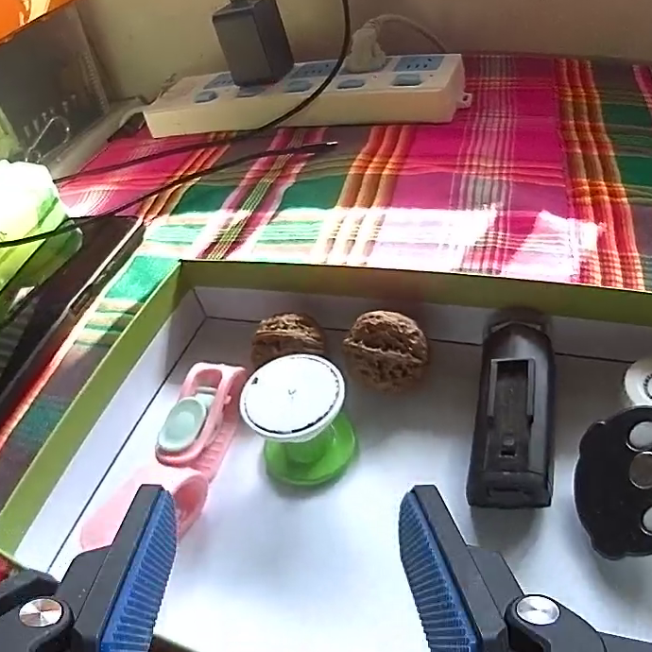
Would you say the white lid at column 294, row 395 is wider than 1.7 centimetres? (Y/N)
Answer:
Y
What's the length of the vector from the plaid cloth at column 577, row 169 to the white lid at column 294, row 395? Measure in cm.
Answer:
approx. 22.4 centimetres
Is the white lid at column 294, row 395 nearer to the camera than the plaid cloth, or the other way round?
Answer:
the white lid
